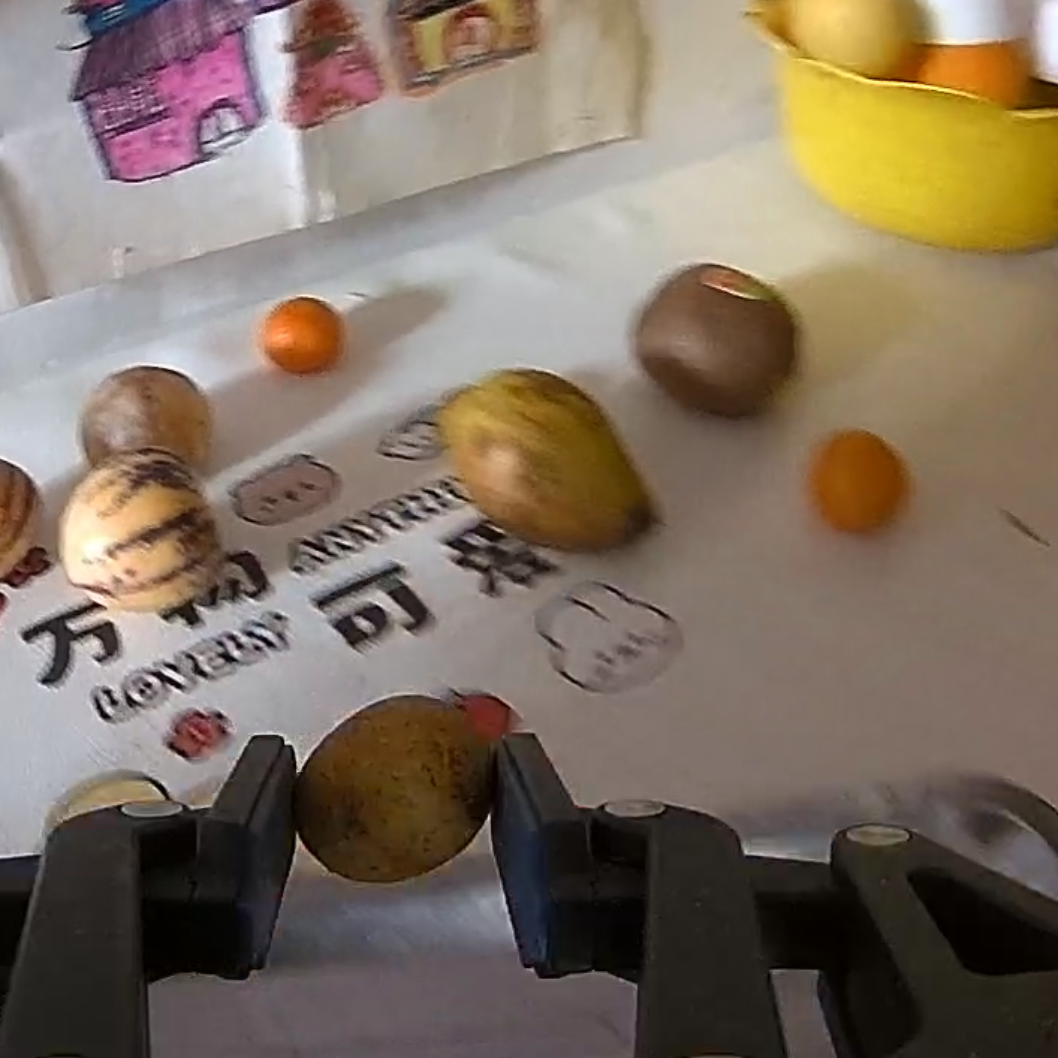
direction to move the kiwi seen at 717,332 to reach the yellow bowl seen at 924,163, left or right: right
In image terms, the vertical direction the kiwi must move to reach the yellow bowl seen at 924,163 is up.
